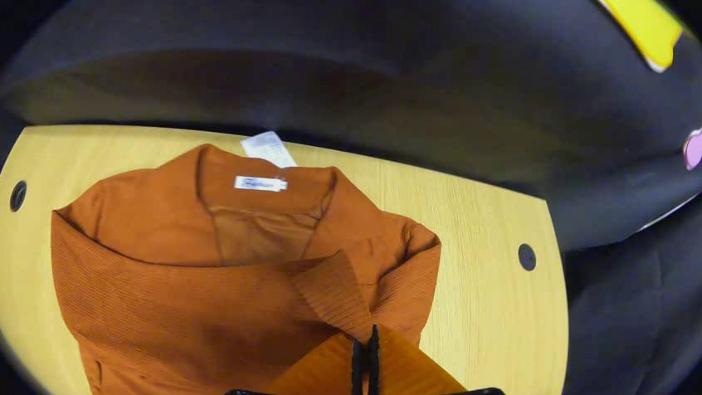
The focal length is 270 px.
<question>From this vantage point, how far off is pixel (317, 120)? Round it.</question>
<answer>approximately 11 inches</answer>
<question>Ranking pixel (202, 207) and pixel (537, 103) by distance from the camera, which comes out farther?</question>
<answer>pixel (202, 207)</answer>
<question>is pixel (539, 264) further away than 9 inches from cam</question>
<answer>yes</answer>
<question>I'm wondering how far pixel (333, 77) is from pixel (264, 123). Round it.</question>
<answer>approximately 4 inches</answer>
